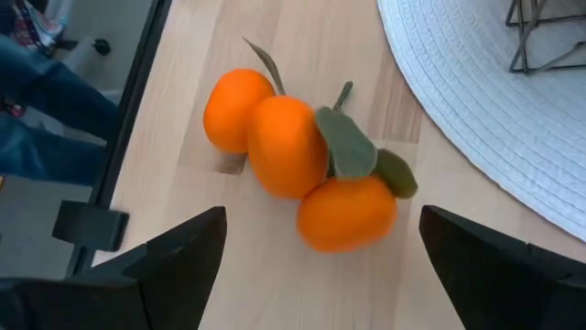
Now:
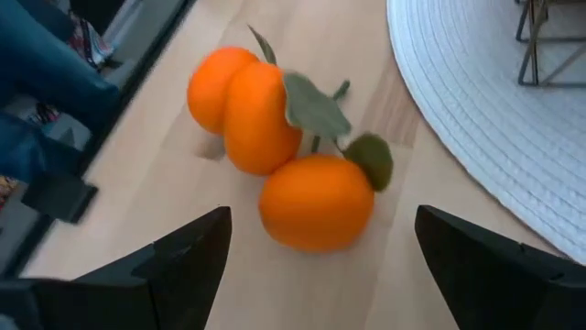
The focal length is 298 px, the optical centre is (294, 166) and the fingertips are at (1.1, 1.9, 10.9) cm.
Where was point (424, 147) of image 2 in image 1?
[428, 139]
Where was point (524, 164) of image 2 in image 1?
[518, 149]
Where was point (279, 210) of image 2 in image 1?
[321, 233]
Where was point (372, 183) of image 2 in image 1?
[393, 192]
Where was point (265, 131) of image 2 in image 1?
[298, 165]
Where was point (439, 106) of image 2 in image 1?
[438, 100]
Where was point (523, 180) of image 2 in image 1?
[518, 164]
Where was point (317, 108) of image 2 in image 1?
[346, 139]
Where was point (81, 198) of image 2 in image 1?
[116, 225]
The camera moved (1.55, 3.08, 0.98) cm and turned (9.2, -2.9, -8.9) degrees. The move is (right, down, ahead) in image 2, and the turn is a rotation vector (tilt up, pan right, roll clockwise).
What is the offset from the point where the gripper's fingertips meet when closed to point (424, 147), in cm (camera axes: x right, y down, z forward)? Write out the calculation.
Match in image 1: (428, 139)
Lens distortion: small
Without the rotation = (428, 139) rotated by (-9.2, 2.9, 8.9) degrees = (446, 210)
Shift in y = 210 - 147 = 63 px
Pixels from centre = 210 - 166 = 44 px
Depth = (focal length * move down - pixels from centre * move ahead) / shift = (298 * 3.08 - 44 * 0.98) / 63 = (917.84 - 43.12) / 63 = 874.72 / 63 = 13.9 cm
Right of the camera = (x - centre x) * depth / focal length = (424 - 294) * 13.9 / 298 = 6.1 cm
Down from the camera = (y - centre y) * depth / focal length = (147 - 166) * 13.9 / 298 = -0.9 cm
Offset = (right, down, depth) - fingertips = (6.1, -0.9, 13.9) - (1.1, 1.9, 10.9) = (5.0, -2.8, 3.0) cm
Between the fingers? no
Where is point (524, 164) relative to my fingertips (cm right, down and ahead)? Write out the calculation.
Match in image 1: (518, 149)
Lens distortion: small
Without the rotation = (518, 149) rotated by (-9.2, 2.9, 8.9) degrees = (542, 235)
Shift in y = 235 - 164 = 71 px
Pixels from centre = 235 - 166 = 69 px
Depth = (focal length * move down - pixels from centre * move ahead) / shift = (298 * 3.08 - 69 * 0.98) / 71 = (917.84 - 67.62) / 71 = 850.22 / 71 = 12.0 cm
Right of the camera = (x - centre x) * depth / focal length = (524 - 294) * 12.0 / 298 = 9.3 cm
Down from the camera = (y - centre y) * depth / focal length = (164 - 166) * 12.0 / 298 = -0.1 cm
Offset = (right, down, depth) - fingertips = (9.3, -0.1, 12.0) - (1.1, 1.9, 10.9) = (8.2, -2.0, 1.1) cm
Between the fingers? no
